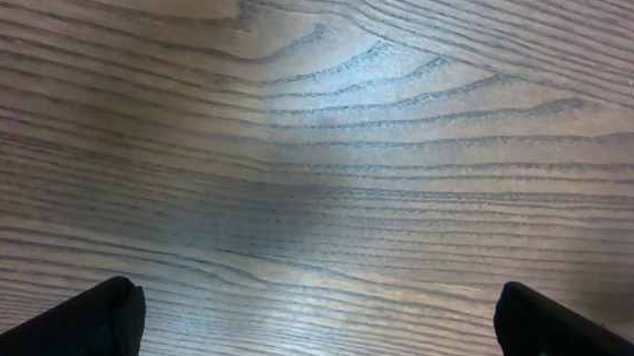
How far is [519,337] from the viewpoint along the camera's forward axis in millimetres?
87

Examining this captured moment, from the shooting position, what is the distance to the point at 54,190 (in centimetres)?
17.1

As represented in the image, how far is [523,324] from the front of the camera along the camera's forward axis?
0.085m

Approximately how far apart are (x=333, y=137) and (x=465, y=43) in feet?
0.261

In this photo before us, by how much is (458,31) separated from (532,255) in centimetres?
13.7

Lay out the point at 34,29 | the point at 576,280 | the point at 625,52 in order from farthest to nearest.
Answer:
the point at 576,280
the point at 625,52
the point at 34,29

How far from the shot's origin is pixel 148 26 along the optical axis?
0.521 feet

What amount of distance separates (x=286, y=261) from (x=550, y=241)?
15.5 centimetres

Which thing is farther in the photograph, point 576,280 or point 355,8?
point 576,280

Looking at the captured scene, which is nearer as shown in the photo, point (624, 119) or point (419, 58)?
point (419, 58)

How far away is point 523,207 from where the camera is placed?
20.8 cm

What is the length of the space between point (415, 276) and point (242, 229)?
0.330 feet

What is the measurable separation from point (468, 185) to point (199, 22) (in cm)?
15.8

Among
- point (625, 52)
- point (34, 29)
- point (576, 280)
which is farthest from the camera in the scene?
point (576, 280)

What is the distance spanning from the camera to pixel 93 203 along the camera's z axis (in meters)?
0.175

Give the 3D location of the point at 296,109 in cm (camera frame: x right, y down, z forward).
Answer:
(-1.0, -3.3, 17.7)

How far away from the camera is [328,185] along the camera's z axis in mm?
189

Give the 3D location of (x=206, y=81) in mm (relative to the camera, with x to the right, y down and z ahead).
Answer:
(-51, -44, 168)

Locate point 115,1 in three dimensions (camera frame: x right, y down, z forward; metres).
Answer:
(-0.087, -0.076, 0.155)

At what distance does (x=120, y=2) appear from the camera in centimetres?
15.5

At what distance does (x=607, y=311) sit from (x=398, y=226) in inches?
6.17

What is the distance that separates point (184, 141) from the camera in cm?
17.4

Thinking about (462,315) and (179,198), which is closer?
(179,198)
